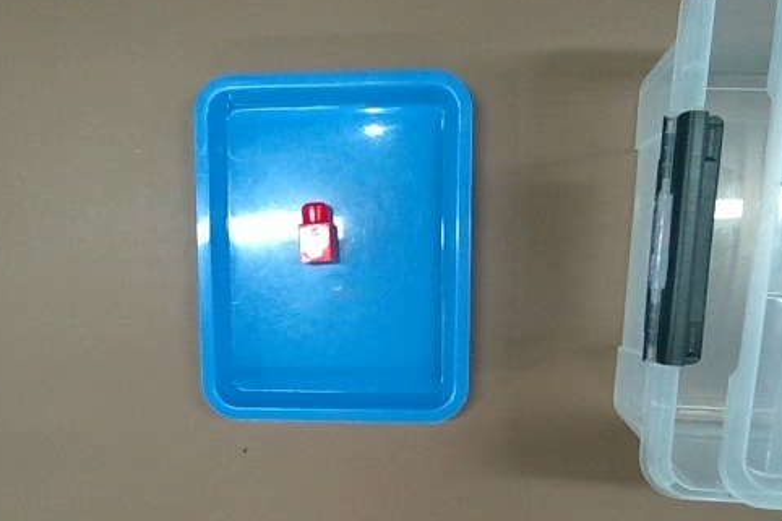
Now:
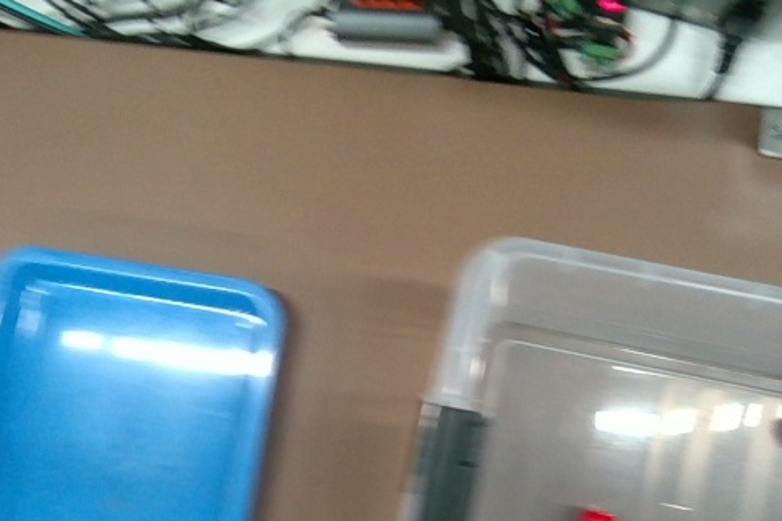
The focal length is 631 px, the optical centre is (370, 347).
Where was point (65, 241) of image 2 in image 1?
[249, 68]
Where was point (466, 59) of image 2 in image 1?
out of view
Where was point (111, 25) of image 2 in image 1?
out of view
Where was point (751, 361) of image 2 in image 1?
out of view
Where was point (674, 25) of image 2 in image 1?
out of view
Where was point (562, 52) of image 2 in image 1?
out of view
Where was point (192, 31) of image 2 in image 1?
out of view
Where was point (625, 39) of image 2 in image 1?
out of view
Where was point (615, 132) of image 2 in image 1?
out of view
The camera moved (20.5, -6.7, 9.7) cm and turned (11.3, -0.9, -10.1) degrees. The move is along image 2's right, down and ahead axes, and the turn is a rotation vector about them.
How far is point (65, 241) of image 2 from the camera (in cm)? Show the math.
In image 1: (249, 68)
Lens distortion: small
Without the rotation = (249, 68) rotated by (-11.3, 0.9, 10.1) degrees = (304, 192)
Disparity in x = 304 - 65 = 239 px
Pixels from centre = 304 - 370 = -66 px
Depth = (focal length * move right - pixels from centre * move ahead) / disparity = (631 * 20.5 - (-66) * 9.7) / 239 = (12935.5 - (-640.2)) / 239 = 13575.7 / 239 = 56.8 cm
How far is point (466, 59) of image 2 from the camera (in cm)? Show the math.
In image 1: out of view, so can't triangulate
Estimated depth: about 54.0 cm
